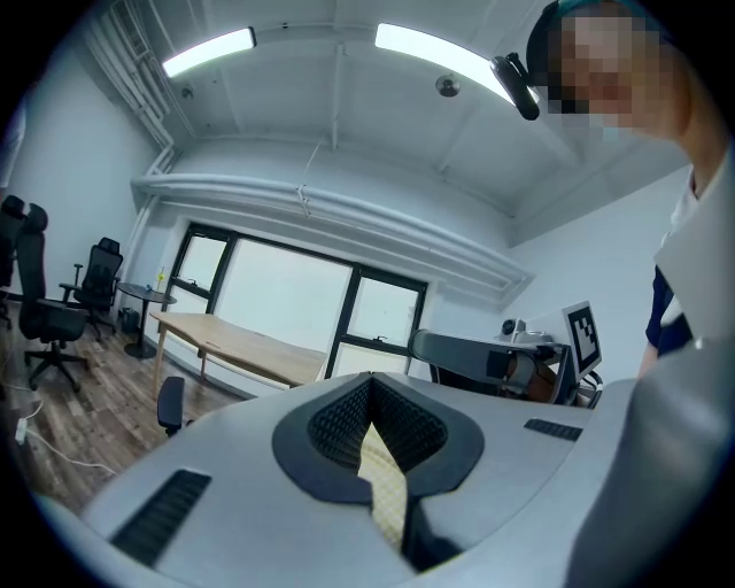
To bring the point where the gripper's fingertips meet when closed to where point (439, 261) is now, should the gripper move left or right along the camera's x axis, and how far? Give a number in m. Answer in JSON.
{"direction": "right", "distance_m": 0.854}

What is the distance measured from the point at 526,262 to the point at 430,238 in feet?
5.084

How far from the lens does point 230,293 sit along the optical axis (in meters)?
1.990

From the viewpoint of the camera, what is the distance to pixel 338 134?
1.899 metres

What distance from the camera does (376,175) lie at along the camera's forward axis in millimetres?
1987

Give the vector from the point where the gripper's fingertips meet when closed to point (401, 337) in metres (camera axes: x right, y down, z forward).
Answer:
(0.418, 0.554, 2.139)

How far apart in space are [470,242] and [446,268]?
1.840 feet

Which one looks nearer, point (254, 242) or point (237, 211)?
point (237, 211)

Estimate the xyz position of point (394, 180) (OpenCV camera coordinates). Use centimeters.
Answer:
(32.4, -143.5, 201.3)

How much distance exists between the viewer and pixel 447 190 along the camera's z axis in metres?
2.128

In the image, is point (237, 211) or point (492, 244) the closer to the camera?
point (237, 211)

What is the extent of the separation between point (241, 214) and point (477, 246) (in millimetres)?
2757

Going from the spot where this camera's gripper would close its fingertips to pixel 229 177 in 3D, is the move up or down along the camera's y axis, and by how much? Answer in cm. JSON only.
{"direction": "up", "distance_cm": 119.0}

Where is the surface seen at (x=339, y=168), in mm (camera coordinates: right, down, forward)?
(-383, -1577, 1928)

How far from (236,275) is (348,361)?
191.8cm

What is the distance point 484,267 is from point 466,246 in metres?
0.552

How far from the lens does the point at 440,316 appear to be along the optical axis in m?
2.068

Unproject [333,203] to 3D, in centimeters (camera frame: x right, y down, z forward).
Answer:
(-31.6, -77.7, 142.3)

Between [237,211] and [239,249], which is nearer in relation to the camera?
[237,211]

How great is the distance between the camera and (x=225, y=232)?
2003 mm

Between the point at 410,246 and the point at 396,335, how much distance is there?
1.160m

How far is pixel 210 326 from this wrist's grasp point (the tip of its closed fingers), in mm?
1842

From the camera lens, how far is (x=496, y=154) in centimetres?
159.5

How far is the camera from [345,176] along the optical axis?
6.310 ft

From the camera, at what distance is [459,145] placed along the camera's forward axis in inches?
66.63
